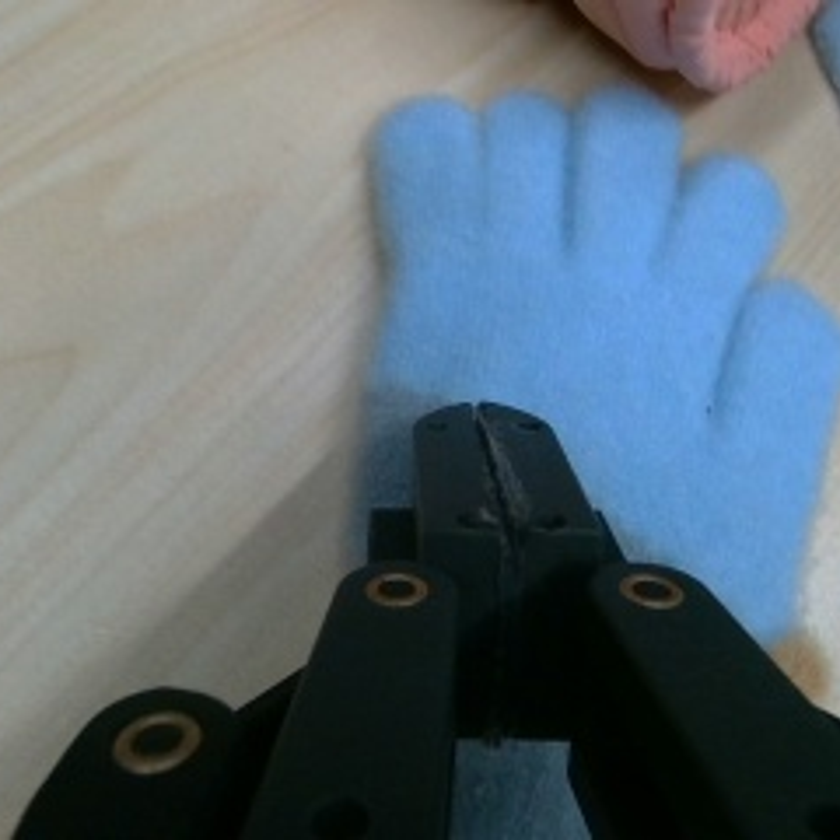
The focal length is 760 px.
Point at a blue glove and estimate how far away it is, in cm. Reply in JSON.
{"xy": [575, 253], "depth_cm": 11.9}
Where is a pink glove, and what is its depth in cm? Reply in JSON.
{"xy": [712, 40], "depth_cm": 12.7}
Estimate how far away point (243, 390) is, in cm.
12.3
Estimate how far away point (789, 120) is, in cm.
15.1
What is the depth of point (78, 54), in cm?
14.0
